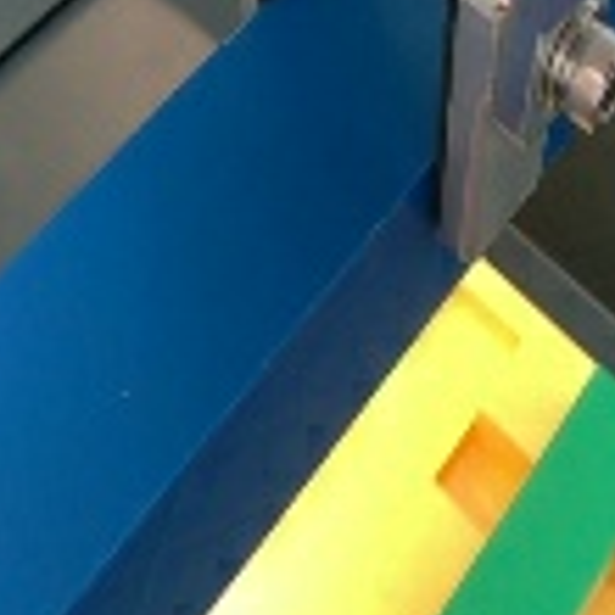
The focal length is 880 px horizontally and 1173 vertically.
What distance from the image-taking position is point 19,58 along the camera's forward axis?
20.87 inches

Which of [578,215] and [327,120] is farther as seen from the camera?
[578,215]

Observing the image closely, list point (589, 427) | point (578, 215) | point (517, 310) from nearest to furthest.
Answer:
point (589, 427) → point (517, 310) → point (578, 215)

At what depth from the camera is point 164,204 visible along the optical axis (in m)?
0.137

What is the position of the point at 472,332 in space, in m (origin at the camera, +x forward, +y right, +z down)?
(0.395, 0.075, 0.008)

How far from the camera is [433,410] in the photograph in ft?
1.244

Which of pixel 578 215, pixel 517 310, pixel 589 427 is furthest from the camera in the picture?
pixel 578 215

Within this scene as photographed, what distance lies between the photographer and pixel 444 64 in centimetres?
12.9

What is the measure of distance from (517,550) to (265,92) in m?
0.212

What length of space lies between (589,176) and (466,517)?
0.146 meters

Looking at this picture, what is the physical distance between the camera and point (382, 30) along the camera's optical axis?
0.489ft

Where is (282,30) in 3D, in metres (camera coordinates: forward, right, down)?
(0.151, -0.004, -0.036)

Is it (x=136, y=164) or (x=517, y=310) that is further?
(x=517, y=310)

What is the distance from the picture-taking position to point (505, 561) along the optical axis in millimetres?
315

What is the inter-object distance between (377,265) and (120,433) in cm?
4.4

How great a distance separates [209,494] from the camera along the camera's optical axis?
127mm

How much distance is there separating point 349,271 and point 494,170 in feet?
0.084

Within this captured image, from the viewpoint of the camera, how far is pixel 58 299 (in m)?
0.130

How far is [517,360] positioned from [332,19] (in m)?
0.250

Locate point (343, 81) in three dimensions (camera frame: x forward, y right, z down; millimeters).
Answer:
(145, 6, -28)

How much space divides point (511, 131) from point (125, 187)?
6.0 cm

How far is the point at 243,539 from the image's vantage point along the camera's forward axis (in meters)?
0.144
